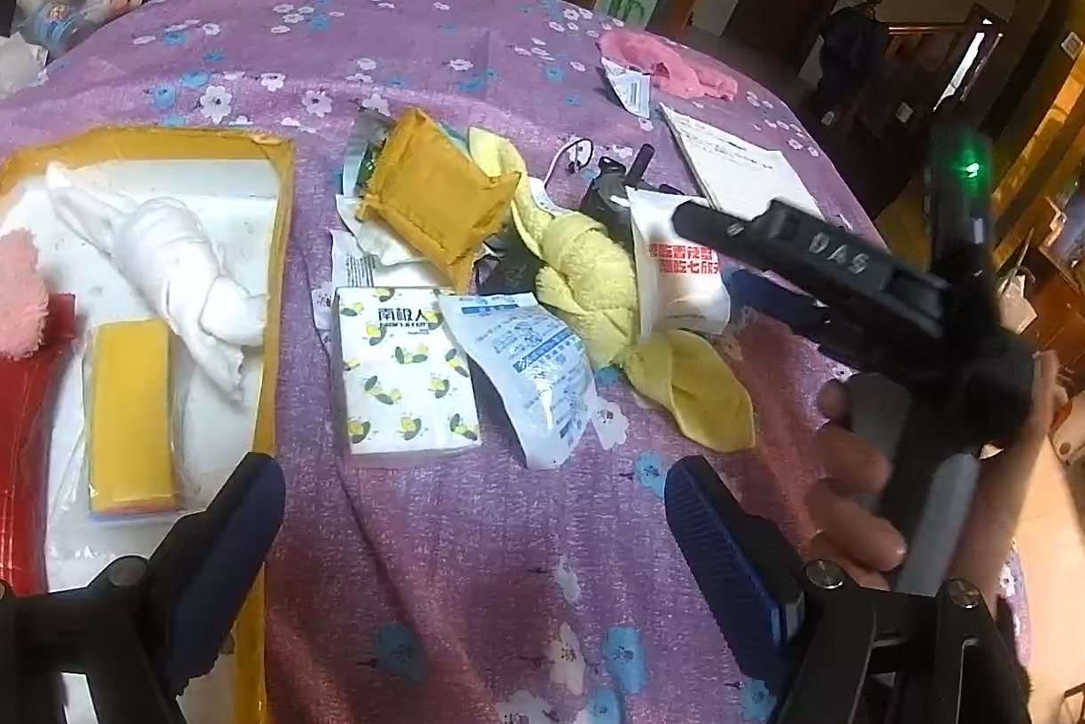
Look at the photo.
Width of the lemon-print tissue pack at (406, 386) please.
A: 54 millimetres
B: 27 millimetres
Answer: A
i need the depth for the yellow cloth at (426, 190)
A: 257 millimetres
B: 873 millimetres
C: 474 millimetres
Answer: A
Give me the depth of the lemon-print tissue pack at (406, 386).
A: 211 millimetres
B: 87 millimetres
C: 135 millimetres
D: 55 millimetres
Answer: A
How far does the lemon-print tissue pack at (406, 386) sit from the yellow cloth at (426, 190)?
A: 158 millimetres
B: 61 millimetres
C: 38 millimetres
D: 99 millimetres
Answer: D
